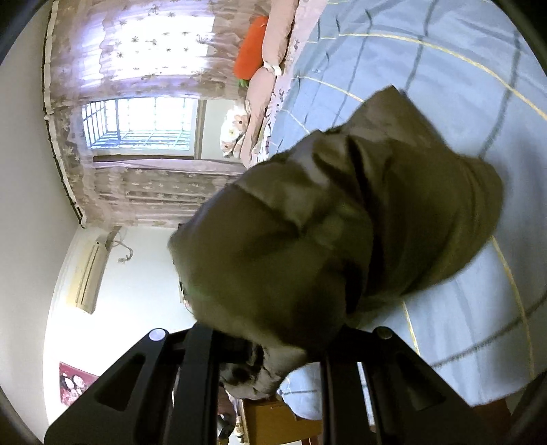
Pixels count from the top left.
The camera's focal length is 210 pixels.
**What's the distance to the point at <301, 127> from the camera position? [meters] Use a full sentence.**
Relative to the camera, the point at <301, 127> sits at a depth of 0.61 m.

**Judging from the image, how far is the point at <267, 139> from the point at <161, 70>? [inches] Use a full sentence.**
From the point at <267, 139> to the point at <161, 70> it is 40 in.

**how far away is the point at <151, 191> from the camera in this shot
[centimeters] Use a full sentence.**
The point at <151, 191> lies at roughly 175 cm from the camera.

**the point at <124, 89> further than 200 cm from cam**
nope

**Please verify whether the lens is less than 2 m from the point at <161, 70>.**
yep

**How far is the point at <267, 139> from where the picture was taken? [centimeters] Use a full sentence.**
The z-distance from the camera to the point at <267, 139> is 101 cm.

